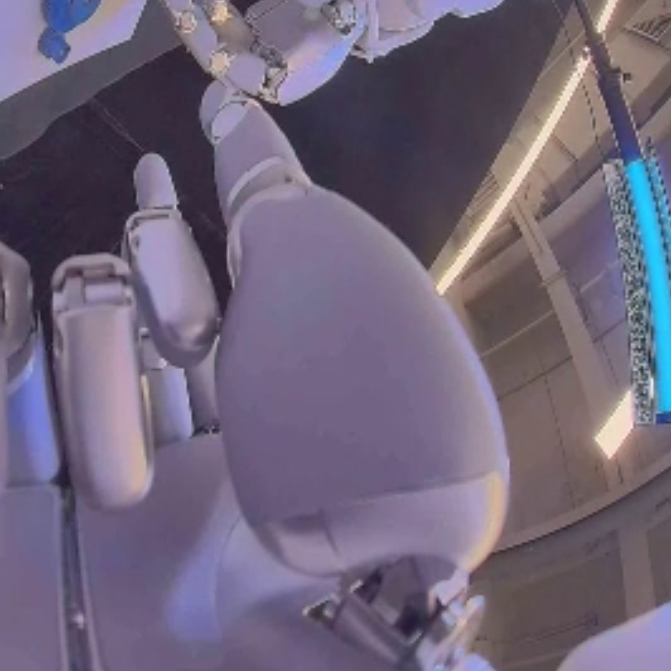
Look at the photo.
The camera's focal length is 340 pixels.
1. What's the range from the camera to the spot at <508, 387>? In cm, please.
about 252.7 cm
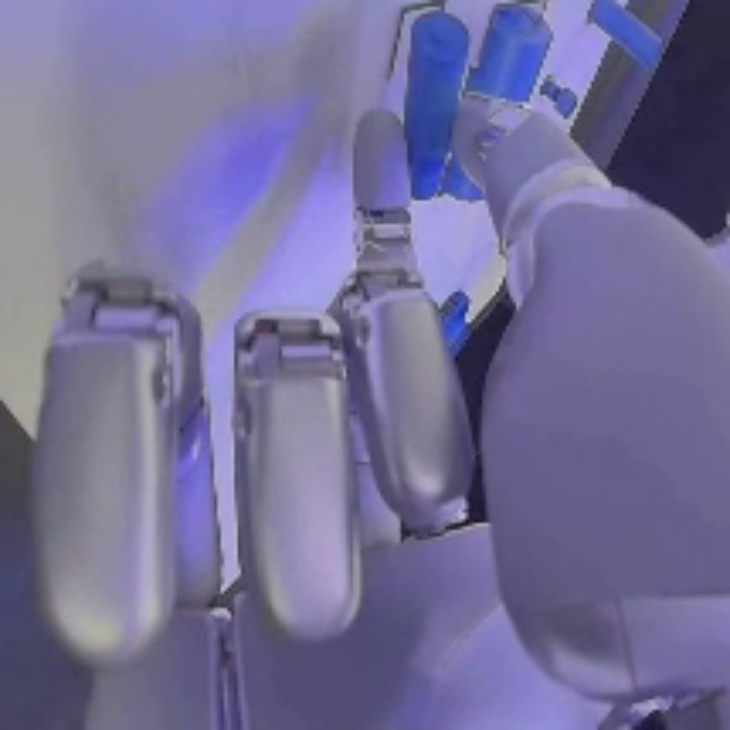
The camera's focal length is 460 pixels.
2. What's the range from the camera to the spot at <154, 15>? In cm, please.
about 7.3 cm
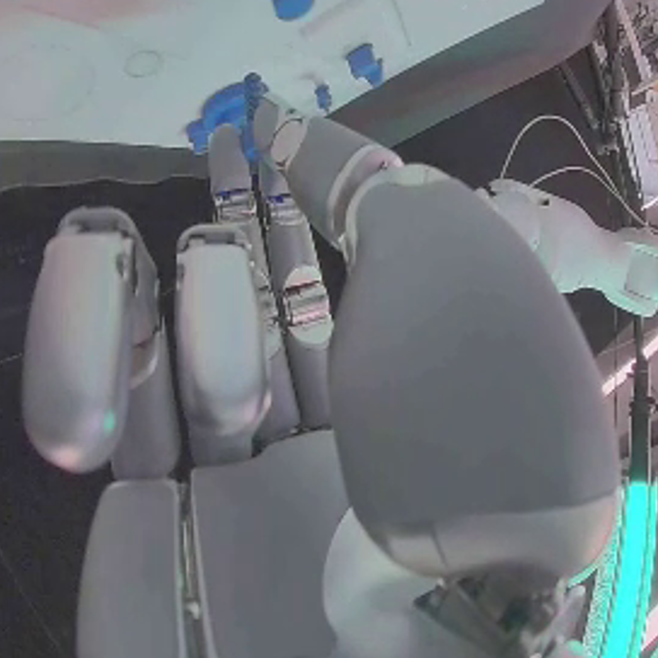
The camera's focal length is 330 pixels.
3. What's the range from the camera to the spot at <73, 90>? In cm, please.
about 14.8 cm
